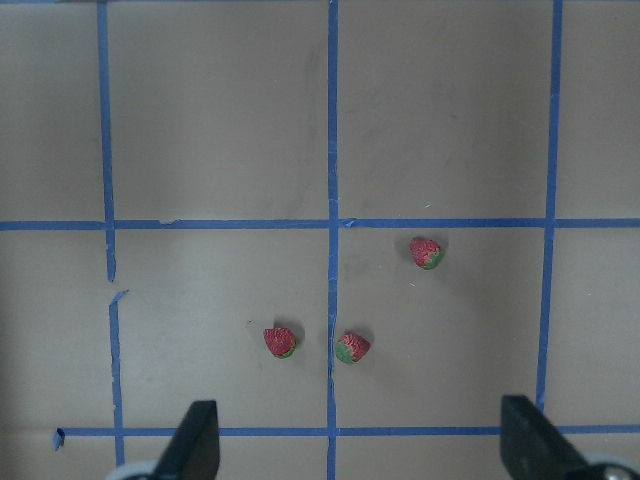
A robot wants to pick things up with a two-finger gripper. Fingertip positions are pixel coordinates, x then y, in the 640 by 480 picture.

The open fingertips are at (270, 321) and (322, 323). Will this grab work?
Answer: No

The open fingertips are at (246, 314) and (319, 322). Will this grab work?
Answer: No

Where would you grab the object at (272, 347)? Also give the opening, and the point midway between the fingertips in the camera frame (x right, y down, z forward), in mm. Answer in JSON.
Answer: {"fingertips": [[254, 334], [304, 346]], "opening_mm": 57, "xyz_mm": [-47, 109, 512]}

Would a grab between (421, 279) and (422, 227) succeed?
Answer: Yes

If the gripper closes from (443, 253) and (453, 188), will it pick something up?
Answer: No

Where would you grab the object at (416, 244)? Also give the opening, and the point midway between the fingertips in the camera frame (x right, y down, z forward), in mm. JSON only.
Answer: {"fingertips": [[412, 273], [439, 233]], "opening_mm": 52, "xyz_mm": [113, 13, 501]}

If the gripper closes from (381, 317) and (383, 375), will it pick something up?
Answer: No

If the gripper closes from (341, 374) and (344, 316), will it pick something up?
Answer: Yes

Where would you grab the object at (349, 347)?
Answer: [[350, 367], [351, 325]]

